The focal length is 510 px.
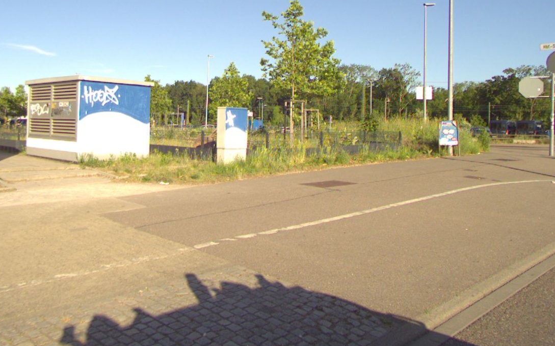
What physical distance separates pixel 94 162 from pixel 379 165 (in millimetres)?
7224

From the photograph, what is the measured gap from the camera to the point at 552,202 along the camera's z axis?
377 inches

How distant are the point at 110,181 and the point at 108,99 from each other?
2.74 metres

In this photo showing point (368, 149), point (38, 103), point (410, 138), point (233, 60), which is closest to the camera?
point (38, 103)

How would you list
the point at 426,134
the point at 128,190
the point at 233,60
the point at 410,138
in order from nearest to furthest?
1. the point at 128,190
2. the point at 410,138
3. the point at 426,134
4. the point at 233,60

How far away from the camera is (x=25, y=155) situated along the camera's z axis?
1197 centimetres

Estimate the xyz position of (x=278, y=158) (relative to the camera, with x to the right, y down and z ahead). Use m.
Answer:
(-0.01, -0.36, 13.13)

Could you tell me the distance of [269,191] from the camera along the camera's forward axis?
9015 millimetres

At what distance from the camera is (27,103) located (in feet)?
40.5

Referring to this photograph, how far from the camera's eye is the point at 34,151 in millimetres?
12353

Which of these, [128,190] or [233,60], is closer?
[128,190]

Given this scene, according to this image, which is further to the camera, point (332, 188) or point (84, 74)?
point (84, 74)

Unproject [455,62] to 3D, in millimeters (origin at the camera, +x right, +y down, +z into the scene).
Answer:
(6304, -3867, 19054)

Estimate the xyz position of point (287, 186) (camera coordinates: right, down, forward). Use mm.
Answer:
(162, 238, 9495)

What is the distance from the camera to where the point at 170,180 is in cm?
980

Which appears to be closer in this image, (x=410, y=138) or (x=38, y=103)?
(x=38, y=103)

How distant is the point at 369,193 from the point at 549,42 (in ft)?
24.4

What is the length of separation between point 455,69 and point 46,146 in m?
14.4

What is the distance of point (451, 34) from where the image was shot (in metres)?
19.0

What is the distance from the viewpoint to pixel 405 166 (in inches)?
536

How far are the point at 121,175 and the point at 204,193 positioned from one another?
7.35 ft

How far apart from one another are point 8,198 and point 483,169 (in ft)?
37.3

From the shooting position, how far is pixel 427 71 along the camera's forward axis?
109 ft
